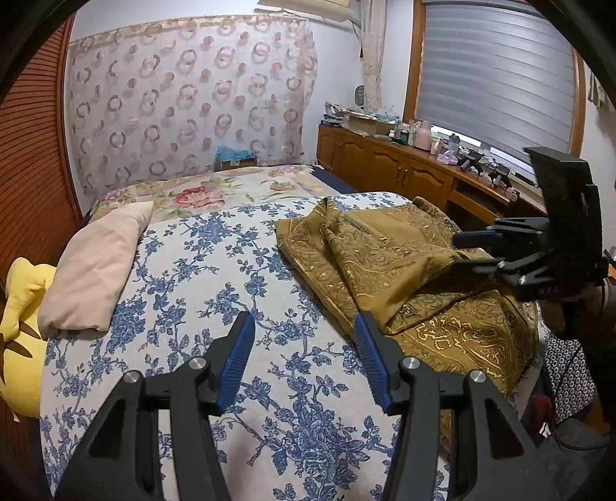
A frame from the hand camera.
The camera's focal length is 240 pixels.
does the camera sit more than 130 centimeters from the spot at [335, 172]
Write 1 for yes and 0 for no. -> 1
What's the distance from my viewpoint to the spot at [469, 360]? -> 15.2 centimeters
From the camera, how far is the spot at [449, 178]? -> 115.7 centimeters
